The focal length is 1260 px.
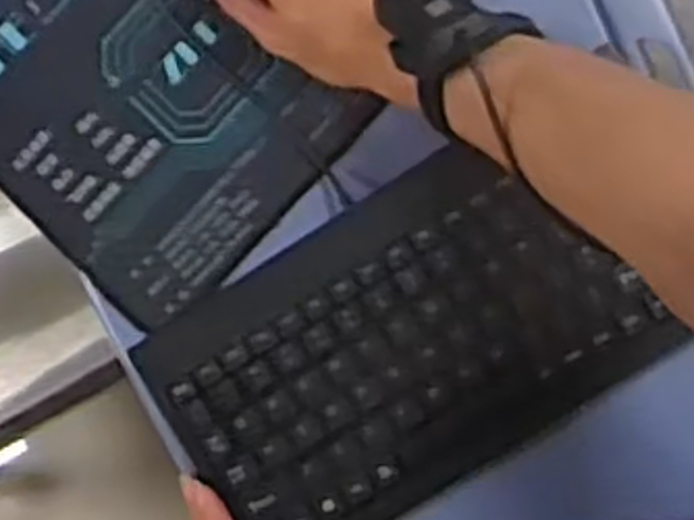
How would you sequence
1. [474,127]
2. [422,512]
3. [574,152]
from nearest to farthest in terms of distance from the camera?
[574,152], [474,127], [422,512]

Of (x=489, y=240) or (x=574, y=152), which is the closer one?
(x=574, y=152)

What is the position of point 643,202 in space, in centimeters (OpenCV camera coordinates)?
(10.5, -2.0, 45.1)

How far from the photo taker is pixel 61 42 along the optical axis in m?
0.700

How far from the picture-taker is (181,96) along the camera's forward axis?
69.0cm

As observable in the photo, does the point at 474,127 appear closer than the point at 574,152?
No

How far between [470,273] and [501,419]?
75mm

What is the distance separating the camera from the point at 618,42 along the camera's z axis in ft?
2.165

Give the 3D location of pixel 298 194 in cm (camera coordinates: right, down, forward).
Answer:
(-2.6, -3.5, 67.8)

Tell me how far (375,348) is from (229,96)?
161 mm

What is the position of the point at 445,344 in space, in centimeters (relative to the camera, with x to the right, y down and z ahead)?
(5.0, 4.3, 64.3)

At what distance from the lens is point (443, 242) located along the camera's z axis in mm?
641

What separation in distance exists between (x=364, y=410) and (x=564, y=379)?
0.102m

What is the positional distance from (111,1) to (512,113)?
10.64 inches

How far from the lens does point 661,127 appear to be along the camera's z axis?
45.3cm

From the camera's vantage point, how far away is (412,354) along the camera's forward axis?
646 mm

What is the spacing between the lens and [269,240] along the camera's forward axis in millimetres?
678

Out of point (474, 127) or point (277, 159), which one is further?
point (277, 159)

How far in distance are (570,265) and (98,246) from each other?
9.96 inches

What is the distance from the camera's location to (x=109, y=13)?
0.696 metres

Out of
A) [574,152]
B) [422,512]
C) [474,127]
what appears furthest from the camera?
[422,512]

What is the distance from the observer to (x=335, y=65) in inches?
25.56

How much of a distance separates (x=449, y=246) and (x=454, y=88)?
0.092 metres
